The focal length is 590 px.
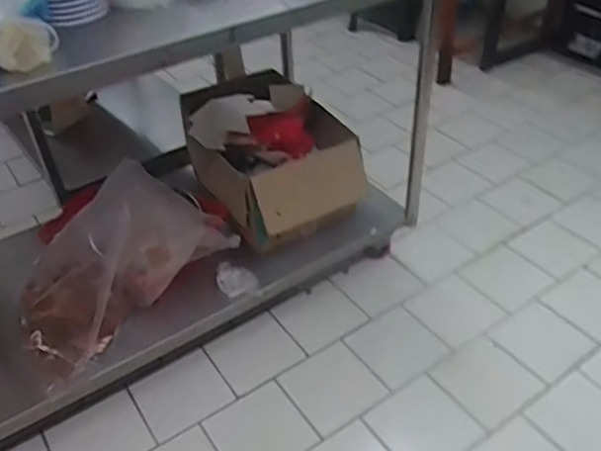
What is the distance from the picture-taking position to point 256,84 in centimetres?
161.6

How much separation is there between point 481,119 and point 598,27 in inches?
29.65

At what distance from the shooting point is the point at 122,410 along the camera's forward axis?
1298 millimetres

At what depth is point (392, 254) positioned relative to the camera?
63.32 inches

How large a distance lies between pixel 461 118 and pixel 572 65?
64.9 centimetres

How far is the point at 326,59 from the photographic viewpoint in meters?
2.320

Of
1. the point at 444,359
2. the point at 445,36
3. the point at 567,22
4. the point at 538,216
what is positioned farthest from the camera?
the point at 567,22

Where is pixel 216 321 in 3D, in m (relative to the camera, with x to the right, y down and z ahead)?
(-0.190, 0.219, 1.337)

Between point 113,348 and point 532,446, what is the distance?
2.912 ft

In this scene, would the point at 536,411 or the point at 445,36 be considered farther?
the point at 445,36

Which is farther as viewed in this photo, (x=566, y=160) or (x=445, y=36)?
(x=445, y=36)

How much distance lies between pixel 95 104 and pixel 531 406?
153.5 centimetres

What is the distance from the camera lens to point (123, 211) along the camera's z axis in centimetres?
113.7

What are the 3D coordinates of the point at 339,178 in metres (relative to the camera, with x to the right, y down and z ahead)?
(0.095, -0.114, 1.434)

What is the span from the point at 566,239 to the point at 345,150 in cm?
69.2

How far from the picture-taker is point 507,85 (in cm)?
219.6

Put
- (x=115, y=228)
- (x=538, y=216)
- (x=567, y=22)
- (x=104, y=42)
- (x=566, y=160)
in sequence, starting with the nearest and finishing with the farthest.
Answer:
(x=104, y=42) → (x=115, y=228) → (x=538, y=216) → (x=566, y=160) → (x=567, y=22)

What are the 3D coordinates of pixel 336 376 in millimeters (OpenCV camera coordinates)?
(84, 349, 1365)

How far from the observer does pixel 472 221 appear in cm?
169.4

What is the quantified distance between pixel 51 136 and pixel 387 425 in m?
1.329

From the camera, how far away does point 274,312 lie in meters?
1.495

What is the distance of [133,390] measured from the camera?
4.345 ft

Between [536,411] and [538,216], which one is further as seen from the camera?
[538,216]
